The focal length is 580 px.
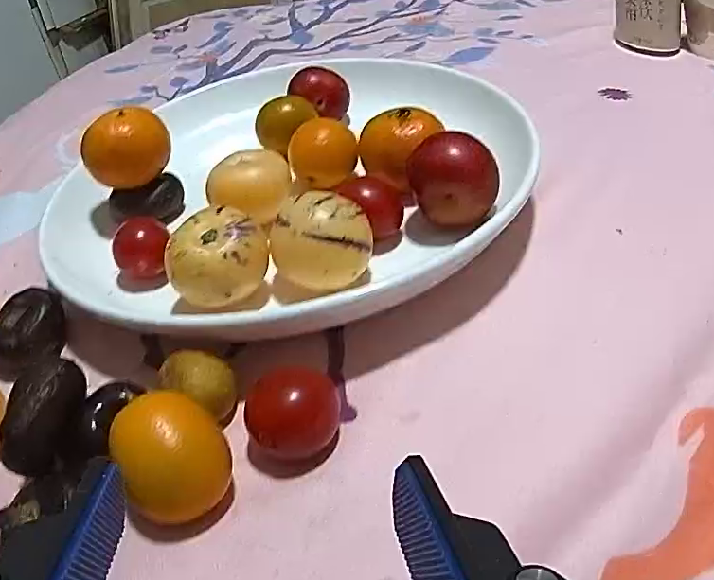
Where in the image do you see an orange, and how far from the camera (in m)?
[170,458], 0.154 m

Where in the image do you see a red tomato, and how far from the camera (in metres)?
[292, 413], 0.174 metres

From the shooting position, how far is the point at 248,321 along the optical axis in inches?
7.46

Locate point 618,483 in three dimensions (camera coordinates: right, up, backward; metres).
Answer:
(0.080, -0.055, -0.156)

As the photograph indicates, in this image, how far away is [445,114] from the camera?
335 millimetres

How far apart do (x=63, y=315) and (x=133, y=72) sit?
0.435 metres

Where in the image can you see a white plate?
(277, 321)

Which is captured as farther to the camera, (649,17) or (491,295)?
(649,17)

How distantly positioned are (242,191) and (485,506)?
0.172m

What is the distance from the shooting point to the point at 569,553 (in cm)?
14.3

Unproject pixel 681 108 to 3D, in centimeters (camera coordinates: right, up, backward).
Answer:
(23.8, 13.1, -36.1)

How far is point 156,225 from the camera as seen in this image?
253 millimetres

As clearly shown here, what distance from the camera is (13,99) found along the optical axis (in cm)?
133.5

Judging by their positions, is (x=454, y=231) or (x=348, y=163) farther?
(x=348, y=163)

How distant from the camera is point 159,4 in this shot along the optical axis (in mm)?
1451

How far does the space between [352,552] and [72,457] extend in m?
0.097

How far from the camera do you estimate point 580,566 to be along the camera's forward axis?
0.137 m

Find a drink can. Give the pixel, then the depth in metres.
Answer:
(649, 1), 0.427 metres

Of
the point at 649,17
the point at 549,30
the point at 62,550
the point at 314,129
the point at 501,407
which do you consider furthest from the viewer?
the point at 549,30

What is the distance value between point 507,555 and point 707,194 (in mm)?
267

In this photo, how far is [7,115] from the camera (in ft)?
4.343
